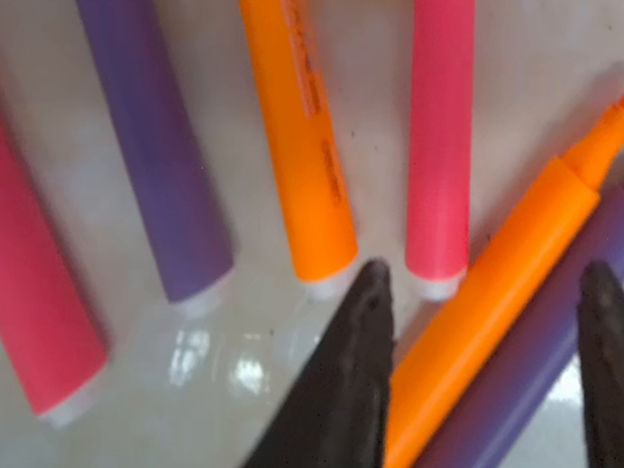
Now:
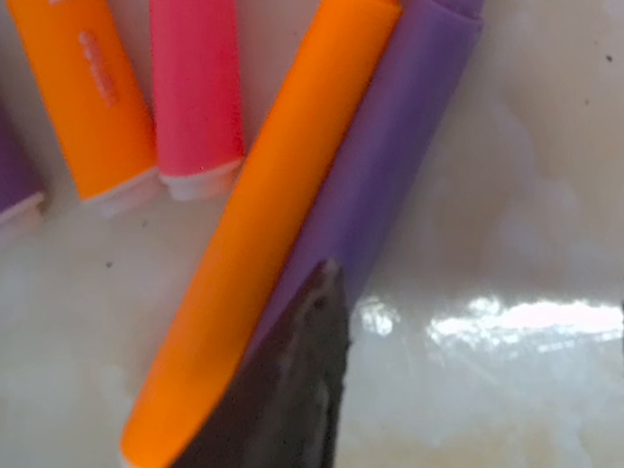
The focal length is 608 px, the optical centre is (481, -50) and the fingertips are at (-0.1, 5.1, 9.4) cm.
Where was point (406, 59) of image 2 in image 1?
[603, 237]
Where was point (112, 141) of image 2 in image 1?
[335, 236]
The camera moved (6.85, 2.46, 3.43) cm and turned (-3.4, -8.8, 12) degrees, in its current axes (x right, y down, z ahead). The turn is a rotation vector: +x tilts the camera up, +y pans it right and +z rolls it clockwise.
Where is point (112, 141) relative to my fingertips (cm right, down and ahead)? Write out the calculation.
Same point in image 1: (335, 236)
Lens distortion: small
Corrected for the turn = (335, 236) rotated by (3.4, 8.8, -12) degrees = (489, 202)
Shift in x = 489 - 112 = 377 px
Pixels from centre = 489 - 481 = 8 px
Depth = (focal length · move right - pixels from centre · move ahead) / shift = (608 · 6.85 - 8 · 3.43) / 377 = (4164.8 - 27.44) / 377 = 4137.36 / 377 = 11.0 cm
Right of the camera ≈ -6.7 cm
Down from the camera ≈ 3.2 cm
From the fingertips = (right, down, depth) - fingertips = (-6.7, 3.2, 11.0) - (-0.1, 5.1, 9.4) = (-6.6, -1.9, 1.6) cm
Between the fingers? no
